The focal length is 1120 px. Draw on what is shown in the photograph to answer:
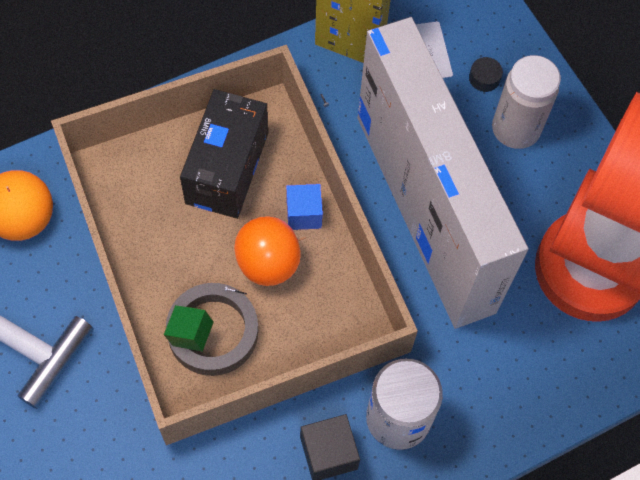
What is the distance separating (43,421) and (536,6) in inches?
58.62

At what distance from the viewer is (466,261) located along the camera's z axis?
1.18 metres

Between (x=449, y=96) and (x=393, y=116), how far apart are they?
7.6 centimetres

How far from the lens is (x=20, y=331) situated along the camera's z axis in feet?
4.20

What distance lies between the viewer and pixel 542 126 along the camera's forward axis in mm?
1381

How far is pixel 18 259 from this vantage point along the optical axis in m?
1.34

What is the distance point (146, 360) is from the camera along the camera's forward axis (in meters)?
1.29

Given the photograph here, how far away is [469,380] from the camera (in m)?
1.30

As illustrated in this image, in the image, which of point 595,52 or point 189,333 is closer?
point 189,333

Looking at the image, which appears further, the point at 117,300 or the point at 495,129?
the point at 495,129

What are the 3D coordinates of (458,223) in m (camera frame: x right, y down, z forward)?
(0.144, -0.017, 1.166)

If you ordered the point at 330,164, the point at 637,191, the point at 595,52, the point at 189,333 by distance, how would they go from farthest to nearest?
the point at 595,52 > the point at 330,164 > the point at 189,333 > the point at 637,191

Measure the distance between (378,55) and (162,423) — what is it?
0.46 metres

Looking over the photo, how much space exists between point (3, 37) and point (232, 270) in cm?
116.8

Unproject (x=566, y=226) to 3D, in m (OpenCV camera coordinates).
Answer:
(0.267, -0.015, 1.214)

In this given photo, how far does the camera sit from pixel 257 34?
2.29 metres

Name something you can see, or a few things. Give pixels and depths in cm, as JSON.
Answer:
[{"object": "box", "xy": [437, 175], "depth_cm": 118.1}]

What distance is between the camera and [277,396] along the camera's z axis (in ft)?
4.12
